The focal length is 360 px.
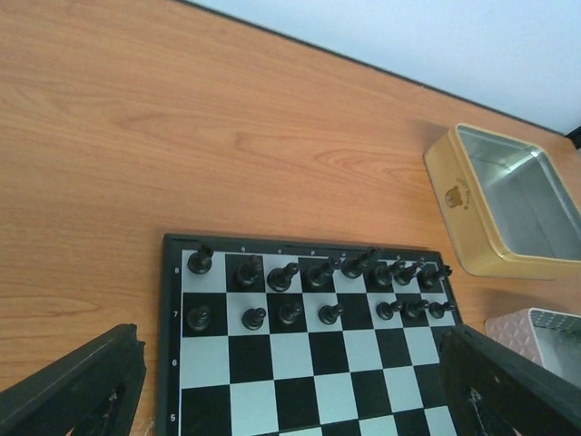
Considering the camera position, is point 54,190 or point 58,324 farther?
point 54,190

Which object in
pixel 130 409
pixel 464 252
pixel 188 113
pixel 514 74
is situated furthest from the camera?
pixel 514 74

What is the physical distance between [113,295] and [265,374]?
12.1 cm

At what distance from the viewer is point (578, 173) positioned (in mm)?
645

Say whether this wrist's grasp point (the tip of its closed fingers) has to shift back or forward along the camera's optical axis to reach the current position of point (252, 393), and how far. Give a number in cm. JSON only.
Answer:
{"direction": "forward", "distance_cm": 14.4}

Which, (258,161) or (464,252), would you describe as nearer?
(258,161)

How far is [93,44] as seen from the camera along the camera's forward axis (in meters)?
0.348

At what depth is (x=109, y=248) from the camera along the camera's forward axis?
0.263 meters

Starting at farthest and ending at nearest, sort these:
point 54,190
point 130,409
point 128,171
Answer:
point 128,171, point 54,190, point 130,409

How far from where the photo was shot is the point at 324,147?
1.338 feet

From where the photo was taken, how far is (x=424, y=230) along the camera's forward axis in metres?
0.409

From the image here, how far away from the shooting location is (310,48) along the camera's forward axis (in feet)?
1.612

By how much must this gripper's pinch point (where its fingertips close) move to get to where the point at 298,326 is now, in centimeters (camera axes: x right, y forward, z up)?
(0.7, 18.0, -4.8)

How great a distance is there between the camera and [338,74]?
488mm

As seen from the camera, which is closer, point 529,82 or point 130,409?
point 130,409

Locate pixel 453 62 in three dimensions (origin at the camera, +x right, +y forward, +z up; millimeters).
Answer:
(272, 577, 257)

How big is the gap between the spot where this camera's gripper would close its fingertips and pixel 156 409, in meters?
0.166

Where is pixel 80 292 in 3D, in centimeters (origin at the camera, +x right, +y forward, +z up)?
(-14.2, 24.1, -5.1)

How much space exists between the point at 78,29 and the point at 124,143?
0.472ft

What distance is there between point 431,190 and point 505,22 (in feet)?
0.980

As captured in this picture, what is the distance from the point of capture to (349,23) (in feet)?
1.667

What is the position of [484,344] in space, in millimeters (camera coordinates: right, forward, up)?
(45, 80, -29)

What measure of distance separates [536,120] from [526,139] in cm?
12.7

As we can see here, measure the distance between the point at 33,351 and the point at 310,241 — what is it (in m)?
0.224

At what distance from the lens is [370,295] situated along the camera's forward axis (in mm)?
315

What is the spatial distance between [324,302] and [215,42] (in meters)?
0.328

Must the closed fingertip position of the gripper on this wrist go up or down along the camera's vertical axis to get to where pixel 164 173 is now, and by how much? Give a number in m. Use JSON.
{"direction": "up", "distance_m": 0.075}
